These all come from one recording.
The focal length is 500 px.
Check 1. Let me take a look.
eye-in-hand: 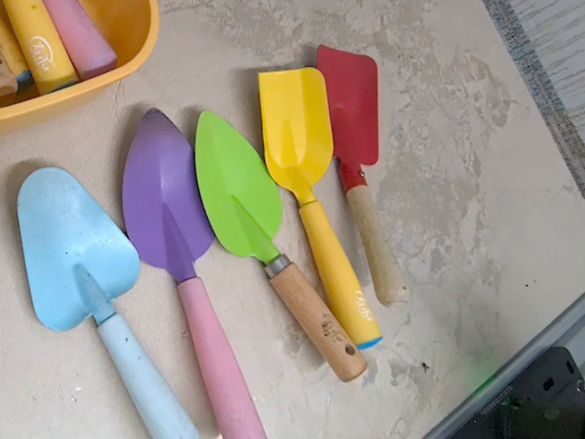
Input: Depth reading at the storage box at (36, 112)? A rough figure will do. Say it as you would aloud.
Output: twenty-five centimetres
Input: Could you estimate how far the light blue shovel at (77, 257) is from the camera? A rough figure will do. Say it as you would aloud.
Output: twenty-nine centimetres
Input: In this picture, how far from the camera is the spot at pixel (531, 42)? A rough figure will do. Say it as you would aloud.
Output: sixty-eight centimetres
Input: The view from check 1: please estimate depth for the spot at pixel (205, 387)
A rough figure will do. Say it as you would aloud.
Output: thirty-three centimetres
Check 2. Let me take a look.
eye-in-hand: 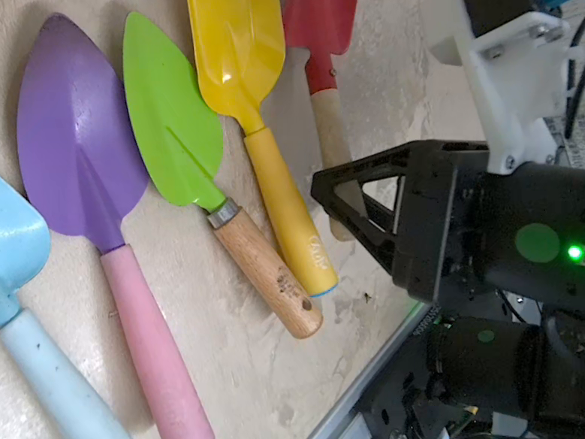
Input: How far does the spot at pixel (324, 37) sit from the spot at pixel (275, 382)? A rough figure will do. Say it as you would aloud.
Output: twenty-one centimetres
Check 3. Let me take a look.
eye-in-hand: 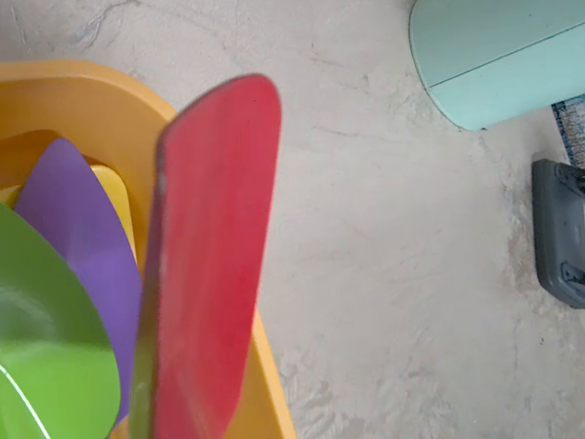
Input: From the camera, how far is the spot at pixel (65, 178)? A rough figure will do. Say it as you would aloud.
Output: sixteen centimetres
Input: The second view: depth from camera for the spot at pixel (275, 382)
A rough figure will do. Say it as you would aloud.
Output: thirty-three centimetres
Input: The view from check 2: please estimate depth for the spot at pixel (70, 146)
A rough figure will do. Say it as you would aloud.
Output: twenty-two centimetres
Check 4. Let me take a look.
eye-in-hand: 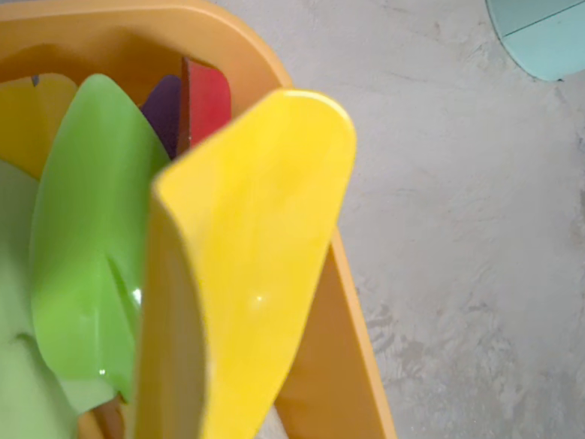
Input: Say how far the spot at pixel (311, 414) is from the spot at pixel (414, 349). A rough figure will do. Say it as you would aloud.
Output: eleven centimetres
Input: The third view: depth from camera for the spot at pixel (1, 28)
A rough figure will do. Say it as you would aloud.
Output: nineteen centimetres
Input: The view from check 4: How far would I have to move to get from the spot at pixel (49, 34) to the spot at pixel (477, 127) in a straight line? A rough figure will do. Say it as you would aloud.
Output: thirty-one centimetres
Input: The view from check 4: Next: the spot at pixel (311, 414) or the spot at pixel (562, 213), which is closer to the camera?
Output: the spot at pixel (311, 414)
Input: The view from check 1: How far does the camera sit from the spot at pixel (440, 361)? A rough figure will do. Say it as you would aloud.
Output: forty-six centimetres
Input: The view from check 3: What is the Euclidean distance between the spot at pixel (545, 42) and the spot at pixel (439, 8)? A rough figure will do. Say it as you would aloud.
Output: seven centimetres
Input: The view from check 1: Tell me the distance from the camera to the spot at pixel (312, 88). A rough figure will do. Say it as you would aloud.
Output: forty-two centimetres
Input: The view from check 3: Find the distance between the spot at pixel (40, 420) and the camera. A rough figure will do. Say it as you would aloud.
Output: thirteen centimetres
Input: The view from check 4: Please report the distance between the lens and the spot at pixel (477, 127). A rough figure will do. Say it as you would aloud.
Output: thirty-nine centimetres
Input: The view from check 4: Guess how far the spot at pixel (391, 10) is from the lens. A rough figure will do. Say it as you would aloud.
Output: thirty-six centimetres
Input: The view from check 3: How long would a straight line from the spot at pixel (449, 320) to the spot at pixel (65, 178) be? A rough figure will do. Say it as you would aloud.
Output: twenty-eight centimetres
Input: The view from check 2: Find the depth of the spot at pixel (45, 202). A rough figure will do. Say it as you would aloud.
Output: twenty-two centimetres
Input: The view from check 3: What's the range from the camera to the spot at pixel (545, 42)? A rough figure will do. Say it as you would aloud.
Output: thirty-six centimetres
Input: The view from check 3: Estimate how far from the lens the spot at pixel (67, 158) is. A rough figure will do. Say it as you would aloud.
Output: sixteen centimetres
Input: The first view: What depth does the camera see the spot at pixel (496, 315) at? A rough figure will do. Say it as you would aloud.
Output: fifty-one centimetres
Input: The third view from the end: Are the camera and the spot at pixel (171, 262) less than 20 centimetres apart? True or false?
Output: false
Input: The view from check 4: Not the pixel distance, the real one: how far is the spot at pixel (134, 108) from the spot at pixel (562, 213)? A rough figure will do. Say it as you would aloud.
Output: thirty-six centimetres
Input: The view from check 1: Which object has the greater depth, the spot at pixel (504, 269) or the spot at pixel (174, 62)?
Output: the spot at pixel (504, 269)
